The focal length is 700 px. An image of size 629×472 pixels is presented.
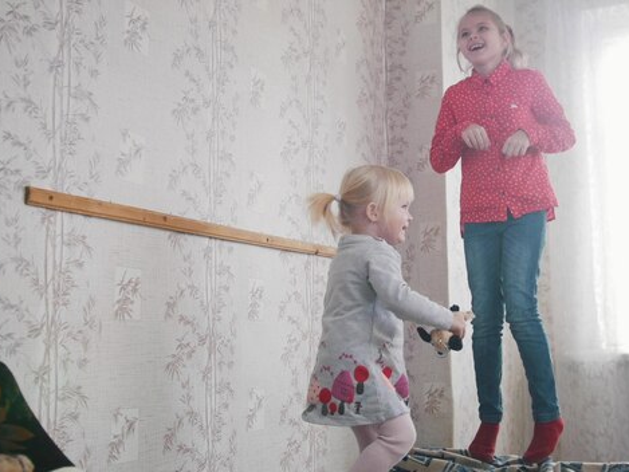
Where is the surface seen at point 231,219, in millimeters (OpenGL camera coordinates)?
(-245, 50, -2089)

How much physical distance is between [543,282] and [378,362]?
1931 mm

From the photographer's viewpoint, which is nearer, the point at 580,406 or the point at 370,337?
the point at 370,337

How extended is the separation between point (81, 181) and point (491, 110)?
1249 mm

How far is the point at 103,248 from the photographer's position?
5.46 feet

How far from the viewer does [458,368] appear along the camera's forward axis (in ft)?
9.14

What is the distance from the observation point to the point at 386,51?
3074mm

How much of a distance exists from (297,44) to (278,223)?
0.67m

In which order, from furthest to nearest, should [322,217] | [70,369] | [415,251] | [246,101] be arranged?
[415,251]
[246,101]
[322,217]
[70,369]

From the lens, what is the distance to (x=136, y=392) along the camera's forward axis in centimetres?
172

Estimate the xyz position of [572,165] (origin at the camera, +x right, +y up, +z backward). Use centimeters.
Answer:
(121, 33, -322)

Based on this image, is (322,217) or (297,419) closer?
(322,217)

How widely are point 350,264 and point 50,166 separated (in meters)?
0.72

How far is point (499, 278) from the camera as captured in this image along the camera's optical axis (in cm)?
218

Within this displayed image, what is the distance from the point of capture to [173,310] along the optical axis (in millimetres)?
1855

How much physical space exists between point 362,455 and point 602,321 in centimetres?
188

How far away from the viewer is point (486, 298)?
2.18 metres

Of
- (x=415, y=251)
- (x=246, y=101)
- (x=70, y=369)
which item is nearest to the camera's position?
(x=70, y=369)

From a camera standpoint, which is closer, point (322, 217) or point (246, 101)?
point (322, 217)

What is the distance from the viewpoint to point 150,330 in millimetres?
1781

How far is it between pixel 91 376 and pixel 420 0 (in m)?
2.15

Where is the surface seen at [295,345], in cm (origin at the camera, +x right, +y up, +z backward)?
(-6, -36, -234)

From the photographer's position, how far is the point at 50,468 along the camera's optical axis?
1.05m
